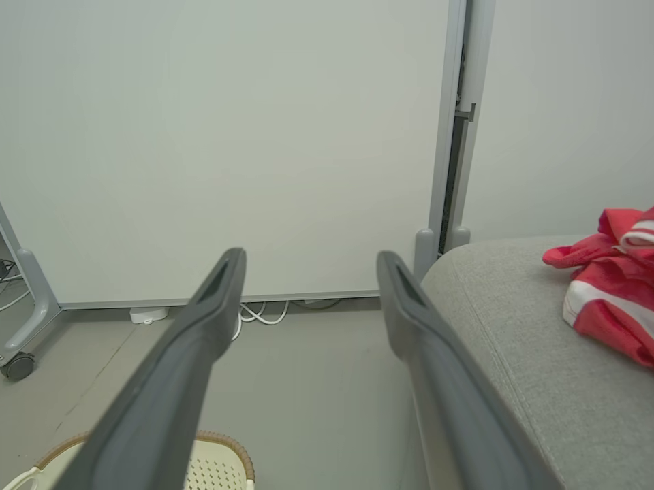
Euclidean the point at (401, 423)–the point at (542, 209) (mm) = 545
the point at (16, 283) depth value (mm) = 1082
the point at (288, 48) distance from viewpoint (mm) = 582
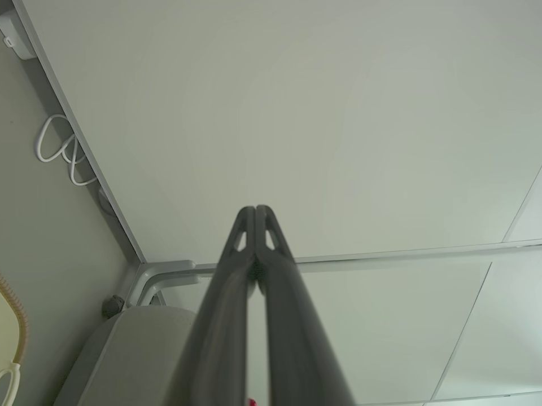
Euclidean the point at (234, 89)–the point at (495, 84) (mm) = 583
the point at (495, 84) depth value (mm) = 603
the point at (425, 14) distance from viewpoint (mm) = 529
